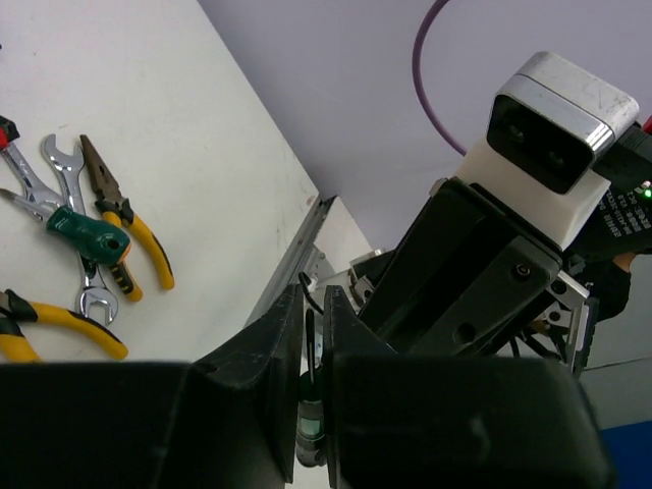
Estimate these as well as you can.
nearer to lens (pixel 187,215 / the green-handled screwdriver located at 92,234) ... The green-handled screwdriver located at 92,234
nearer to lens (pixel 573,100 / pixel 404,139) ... Pixel 573,100
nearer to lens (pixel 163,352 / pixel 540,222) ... Pixel 540,222
